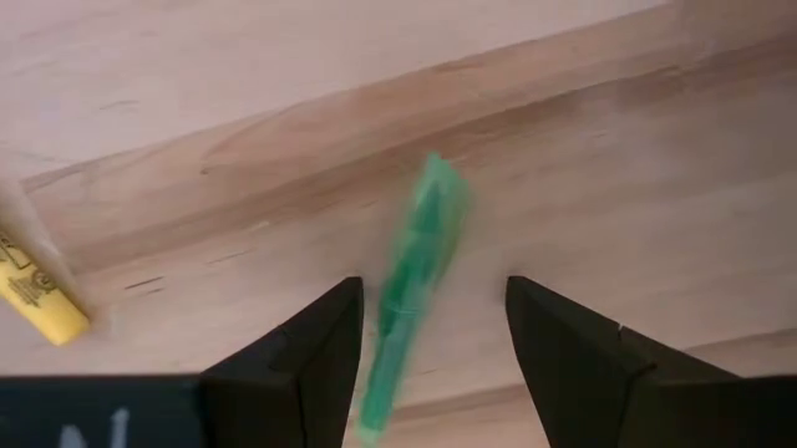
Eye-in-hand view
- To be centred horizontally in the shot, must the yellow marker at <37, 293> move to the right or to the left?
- right
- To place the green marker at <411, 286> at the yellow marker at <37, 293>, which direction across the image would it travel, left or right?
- left
